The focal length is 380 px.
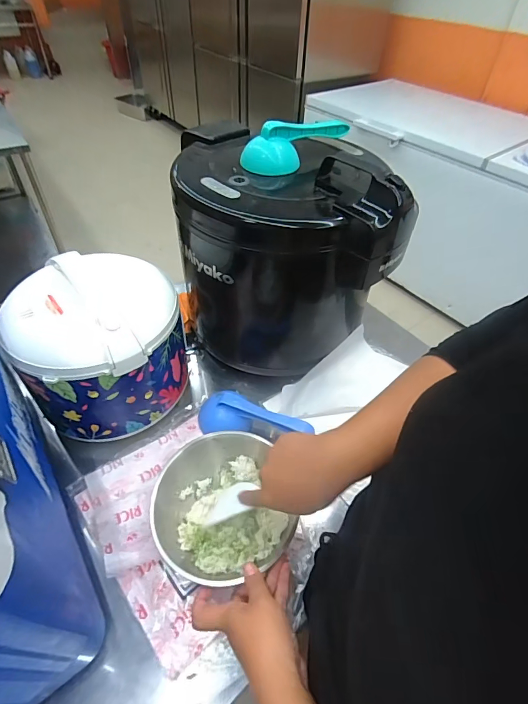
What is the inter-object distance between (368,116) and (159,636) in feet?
7.475

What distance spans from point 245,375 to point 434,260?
60.73 inches

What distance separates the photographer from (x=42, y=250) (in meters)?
2.169

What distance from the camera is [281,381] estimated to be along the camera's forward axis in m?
0.762

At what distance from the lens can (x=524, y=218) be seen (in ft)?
5.135

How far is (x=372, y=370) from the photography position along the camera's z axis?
74.0 cm

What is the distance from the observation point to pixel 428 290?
2.016m

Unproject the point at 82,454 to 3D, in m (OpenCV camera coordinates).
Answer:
(-0.305, 0.169, 0.674)

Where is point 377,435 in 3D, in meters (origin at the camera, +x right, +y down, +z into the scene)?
(0.120, 0.086, 0.408)

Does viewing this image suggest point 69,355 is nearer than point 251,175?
Yes

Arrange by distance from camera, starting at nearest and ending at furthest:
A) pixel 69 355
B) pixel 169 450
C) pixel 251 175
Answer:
pixel 69 355 < pixel 251 175 < pixel 169 450

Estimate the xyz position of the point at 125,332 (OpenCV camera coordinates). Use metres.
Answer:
(-0.184, -0.028, 0.515)

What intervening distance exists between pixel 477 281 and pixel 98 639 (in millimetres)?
2022

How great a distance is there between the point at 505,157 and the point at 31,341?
6.373 ft

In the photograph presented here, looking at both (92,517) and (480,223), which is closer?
(92,517)

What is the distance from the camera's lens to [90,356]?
1.667 feet

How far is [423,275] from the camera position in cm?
196.8

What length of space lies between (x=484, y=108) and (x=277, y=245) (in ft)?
7.745

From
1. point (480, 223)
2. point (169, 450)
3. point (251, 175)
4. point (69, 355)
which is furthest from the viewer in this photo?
point (480, 223)

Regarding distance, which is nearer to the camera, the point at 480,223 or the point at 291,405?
the point at 291,405

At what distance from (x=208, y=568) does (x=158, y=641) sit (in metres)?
0.096

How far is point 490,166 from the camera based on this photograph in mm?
1561

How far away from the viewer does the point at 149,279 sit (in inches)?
24.30
